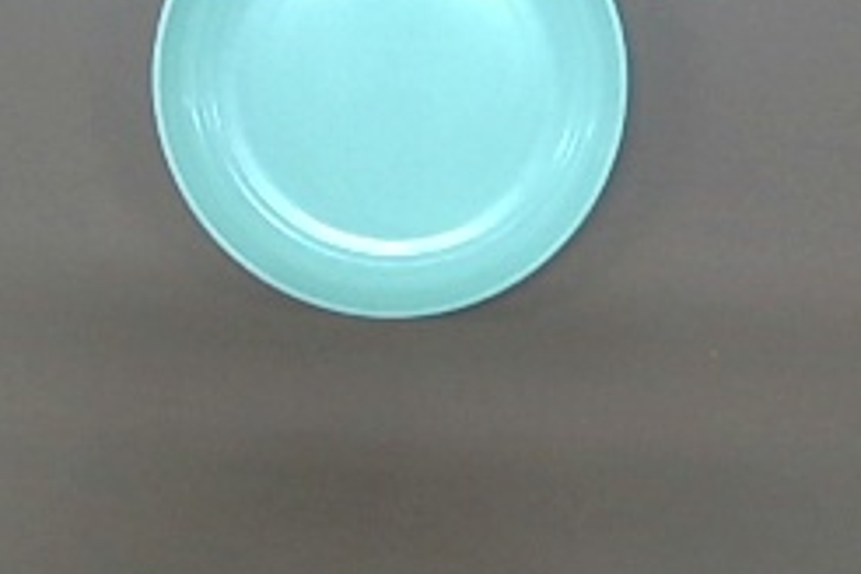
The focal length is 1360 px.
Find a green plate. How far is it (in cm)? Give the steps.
Position in the image: (390, 54)
Edge pixels: (155, 80), (624, 80)
Span in pixels = 624 − 155 = 469 px
Actual span ≈ 19.5 cm
Depth = focal length × actual span ÷ span in pixels = 1360 × 19.5 ÷ 469 = 56.5 cm
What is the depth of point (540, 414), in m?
0.60
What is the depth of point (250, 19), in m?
0.58
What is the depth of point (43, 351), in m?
0.60
